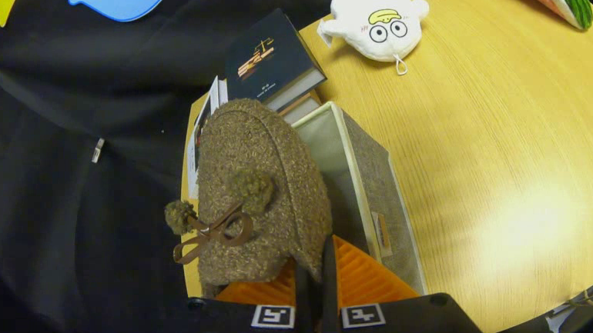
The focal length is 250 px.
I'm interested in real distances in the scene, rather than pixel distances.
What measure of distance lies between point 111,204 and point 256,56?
0.836 metres

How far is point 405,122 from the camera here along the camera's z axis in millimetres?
349

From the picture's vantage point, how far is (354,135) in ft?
0.677

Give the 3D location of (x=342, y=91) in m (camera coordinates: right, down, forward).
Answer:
(0.083, -0.158, 0.439)

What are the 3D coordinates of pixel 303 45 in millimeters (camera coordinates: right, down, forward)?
(9, -222, 363)

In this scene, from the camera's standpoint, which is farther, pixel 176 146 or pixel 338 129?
pixel 176 146

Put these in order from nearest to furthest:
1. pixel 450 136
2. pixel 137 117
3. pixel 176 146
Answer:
pixel 450 136, pixel 137 117, pixel 176 146

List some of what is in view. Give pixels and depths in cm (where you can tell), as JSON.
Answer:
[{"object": "white plush toy", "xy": [376, 20], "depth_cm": 31.4}, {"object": "wooden table", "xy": [512, 159], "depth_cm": 23.6}, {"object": "brown fuzzy shoe", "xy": [260, 191]}, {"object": "grey fabric storage box", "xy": [385, 191]}]

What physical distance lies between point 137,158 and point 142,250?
0.437 meters

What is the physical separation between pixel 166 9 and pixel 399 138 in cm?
69.8

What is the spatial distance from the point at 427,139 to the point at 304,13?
562mm

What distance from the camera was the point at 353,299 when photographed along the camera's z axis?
84 mm

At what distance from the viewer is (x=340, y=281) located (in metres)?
0.099

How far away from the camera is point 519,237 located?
0.205 metres

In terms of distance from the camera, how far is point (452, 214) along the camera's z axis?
27.4 centimetres

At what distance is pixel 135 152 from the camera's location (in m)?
0.912

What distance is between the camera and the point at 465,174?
0.276 metres

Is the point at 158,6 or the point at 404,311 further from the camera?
the point at 158,6
